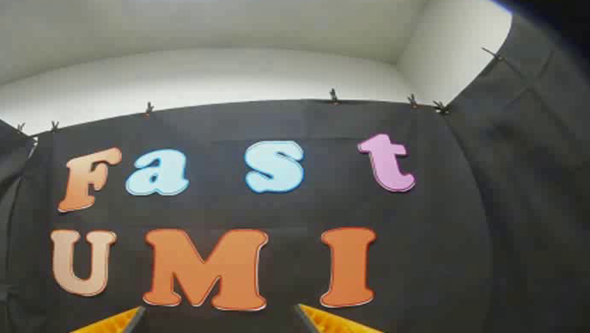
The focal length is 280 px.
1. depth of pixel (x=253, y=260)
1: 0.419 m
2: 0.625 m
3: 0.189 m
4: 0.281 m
2
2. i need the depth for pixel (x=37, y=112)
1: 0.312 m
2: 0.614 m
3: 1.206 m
3
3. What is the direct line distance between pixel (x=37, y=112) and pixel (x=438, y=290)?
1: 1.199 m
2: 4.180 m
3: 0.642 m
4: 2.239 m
4
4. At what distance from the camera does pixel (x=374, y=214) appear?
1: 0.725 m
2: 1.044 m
1
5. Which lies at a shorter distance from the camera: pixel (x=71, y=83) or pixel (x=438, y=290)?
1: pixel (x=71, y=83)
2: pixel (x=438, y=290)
2
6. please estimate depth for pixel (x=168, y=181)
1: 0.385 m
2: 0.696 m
2
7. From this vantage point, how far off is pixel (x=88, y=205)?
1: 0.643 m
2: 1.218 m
1
